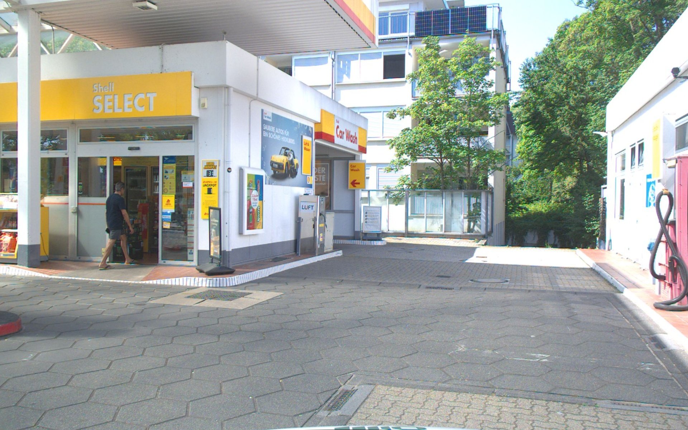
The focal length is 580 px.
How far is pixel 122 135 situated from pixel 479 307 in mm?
10549

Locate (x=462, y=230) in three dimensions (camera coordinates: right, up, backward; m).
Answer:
(4.86, -0.80, -24.99)

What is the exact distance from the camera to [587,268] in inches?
543

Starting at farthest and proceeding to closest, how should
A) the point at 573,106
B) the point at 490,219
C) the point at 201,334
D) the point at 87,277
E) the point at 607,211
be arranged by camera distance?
the point at 573,106, the point at 490,219, the point at 607,211, the point at 87,277, the point at 201,334

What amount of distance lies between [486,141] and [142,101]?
19.3 metres

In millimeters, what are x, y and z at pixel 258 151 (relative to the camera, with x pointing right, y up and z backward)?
(-2013, 1254, -12765)

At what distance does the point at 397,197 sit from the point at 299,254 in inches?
508

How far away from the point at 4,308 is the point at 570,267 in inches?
462

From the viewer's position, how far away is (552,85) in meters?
37.4

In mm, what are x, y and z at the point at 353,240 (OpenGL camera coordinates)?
(132, -986, -20469)

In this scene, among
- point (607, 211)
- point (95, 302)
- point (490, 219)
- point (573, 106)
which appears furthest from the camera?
point (573, 106)

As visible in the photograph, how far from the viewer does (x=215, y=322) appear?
23.4ft

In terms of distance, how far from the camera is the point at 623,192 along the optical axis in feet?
54.4

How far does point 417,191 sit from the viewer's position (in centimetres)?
2576

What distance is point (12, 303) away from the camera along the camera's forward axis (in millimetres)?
8341

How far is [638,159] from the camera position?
34.3 meters

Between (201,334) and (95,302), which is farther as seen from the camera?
(95,302)

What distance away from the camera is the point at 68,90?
11.9 meters

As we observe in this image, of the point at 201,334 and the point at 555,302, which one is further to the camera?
the point at 555,302

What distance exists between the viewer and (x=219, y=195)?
1130cm

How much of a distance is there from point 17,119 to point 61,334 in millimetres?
7669

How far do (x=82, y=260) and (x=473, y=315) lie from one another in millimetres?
8594
